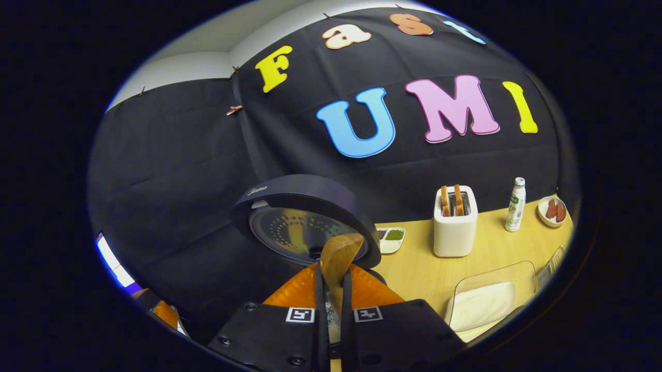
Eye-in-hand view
[request] What depth would a depth sensor at the camera report for the spot at x=305, y=219?
[reply] 227 mm.
[request] From where the camera stands, is point x=308, y=132 or point x=353, y=251 closer?
[reply] Point x=353, y=251.
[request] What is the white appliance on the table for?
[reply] Toasting bread
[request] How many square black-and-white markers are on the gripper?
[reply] Two
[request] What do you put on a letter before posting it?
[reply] A stamp
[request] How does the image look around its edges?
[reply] The edges are black and the view is curved, as with a fisheye lens.
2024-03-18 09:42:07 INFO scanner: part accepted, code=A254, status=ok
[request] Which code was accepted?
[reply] A254
[request] What distance is the wooden spoon at x=339, y=258 from the camera at?
[reply] 108 mm.
